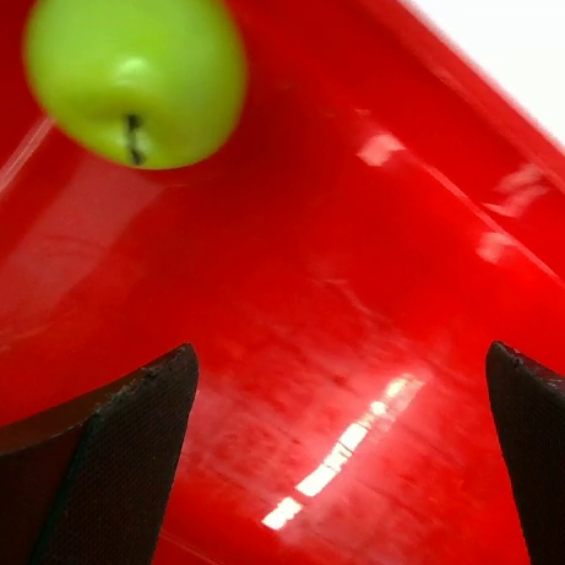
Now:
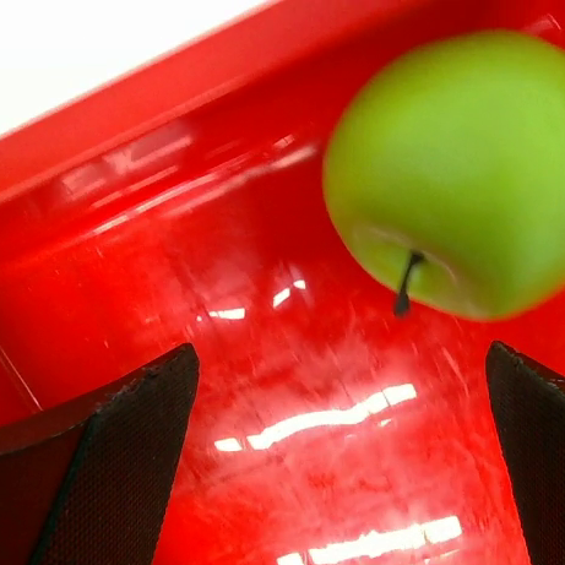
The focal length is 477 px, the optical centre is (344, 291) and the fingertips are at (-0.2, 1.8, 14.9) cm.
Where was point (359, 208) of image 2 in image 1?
[71, 97]
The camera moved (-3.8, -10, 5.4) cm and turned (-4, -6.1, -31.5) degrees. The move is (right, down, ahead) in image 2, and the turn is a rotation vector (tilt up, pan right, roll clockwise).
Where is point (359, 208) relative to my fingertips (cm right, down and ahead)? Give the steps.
Same point in image 1: (71, 97)
Lens distortion: small
Without the rotation = (71, 97) rotated by (4, 6.1, 31.5) degrees = (270, -35)
Parallax in y = -35 - 208 = -243 px
Pixels from centre = -35 - 291 = -326 px
Depth = (focal length * move down - pixels from centre * move ahead) / parallax = (477 * (-10) - (-326) * 5.4) / (-243) = (-4770 - (-1760.4)) / (-243) = -3009.6 / (-243) = 12.4 cm
Right of the camera = (x - centre x) * depth / focal length = (359 - 344) * 12.4 / 477 = 0.4 cm
Down from the camera = (y - centre y) * depth / focal length = (208 - 291) * 12.4 / 477 = -2.2 cm
From the fingertips = (right, down, depth) - fingertips = (0.4, -2.2, 12.4) - (-0.2, 1.8, 14.9) = (0.6, -4.0, -2.5) cm
Would closing now pinch that exact spot? no
